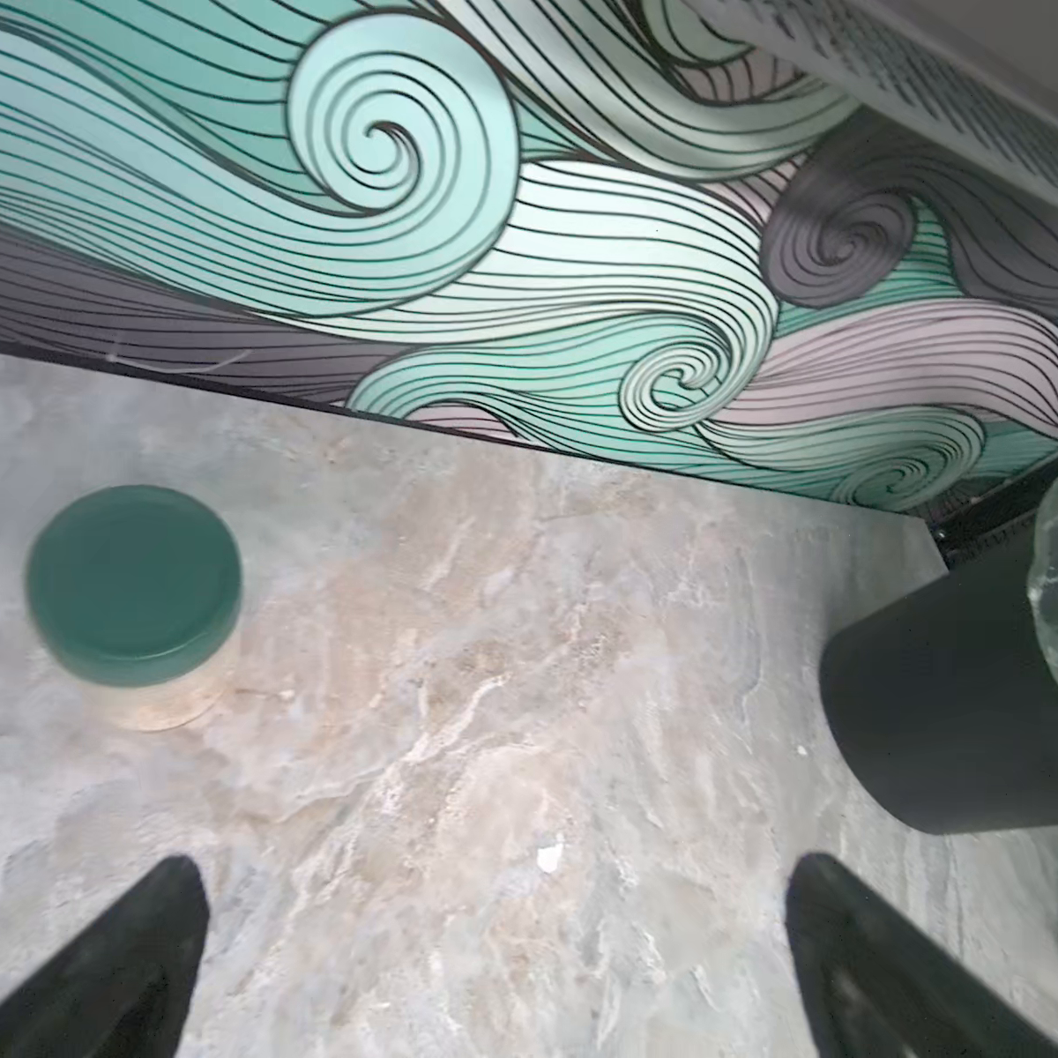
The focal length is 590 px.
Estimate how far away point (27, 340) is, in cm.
41.7
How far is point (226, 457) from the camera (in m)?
0.418
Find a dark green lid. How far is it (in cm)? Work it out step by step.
Position in the image: (131, 578)
Edge pixels: (133, 485), (133, 686)
Apparent size = 686 - 485 = 201 px
True size: about 8.5 cm
Distance = focal length * true size / apparent size = 590 * 8.5 / 201 = 25.0 cm
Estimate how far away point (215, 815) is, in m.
0.321
